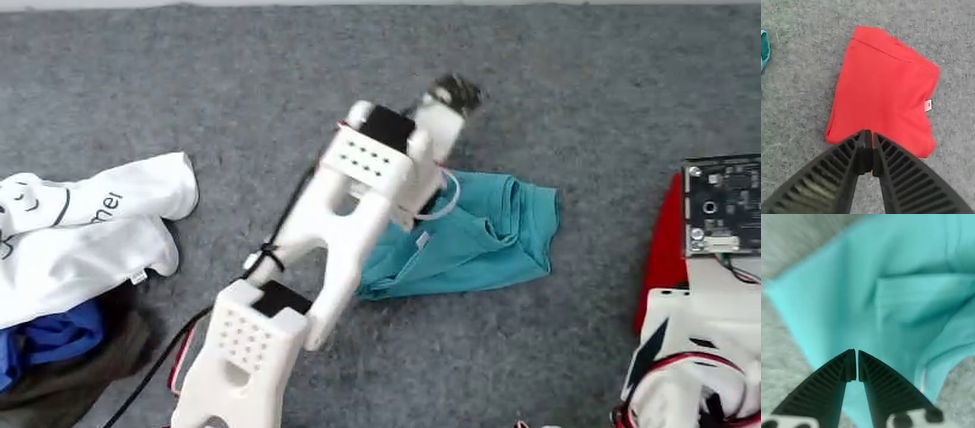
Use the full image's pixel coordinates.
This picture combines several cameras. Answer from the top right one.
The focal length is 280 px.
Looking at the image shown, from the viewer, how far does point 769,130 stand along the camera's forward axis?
325mm

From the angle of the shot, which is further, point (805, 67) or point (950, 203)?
point (805, 67)

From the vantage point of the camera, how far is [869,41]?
0.362 m

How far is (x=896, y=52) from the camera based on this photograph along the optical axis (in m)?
0.368

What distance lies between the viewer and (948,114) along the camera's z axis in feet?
1.425

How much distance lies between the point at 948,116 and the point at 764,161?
269mm

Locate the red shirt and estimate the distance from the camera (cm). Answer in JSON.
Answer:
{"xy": [883, 92], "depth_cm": 35.2}

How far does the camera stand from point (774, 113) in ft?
1.090

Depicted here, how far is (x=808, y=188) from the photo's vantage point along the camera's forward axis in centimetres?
9.5

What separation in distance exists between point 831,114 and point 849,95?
3.3cm

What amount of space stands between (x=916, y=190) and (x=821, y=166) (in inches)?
1.45

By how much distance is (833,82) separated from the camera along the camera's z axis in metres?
0.371

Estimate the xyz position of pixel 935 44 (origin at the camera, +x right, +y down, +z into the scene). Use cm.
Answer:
(11.5, -10.6, 46.7)

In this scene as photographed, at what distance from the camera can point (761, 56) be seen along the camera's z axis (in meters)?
0.324

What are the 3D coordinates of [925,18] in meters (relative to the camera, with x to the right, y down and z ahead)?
(0.100, -0.154, 0.475)

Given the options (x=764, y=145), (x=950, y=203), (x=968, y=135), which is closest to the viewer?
(x=950, y=203)

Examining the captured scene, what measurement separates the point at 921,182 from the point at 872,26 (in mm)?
361

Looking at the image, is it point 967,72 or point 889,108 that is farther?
point 967,72
